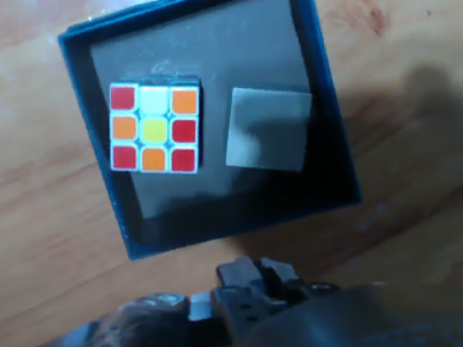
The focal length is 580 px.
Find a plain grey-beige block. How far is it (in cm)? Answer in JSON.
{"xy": [269, 128], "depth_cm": 35.8}
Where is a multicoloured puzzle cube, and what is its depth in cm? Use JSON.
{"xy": [154, 128], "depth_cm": 35.6}
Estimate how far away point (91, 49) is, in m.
0.406
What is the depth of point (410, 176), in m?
0.420
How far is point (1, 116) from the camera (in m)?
0.425
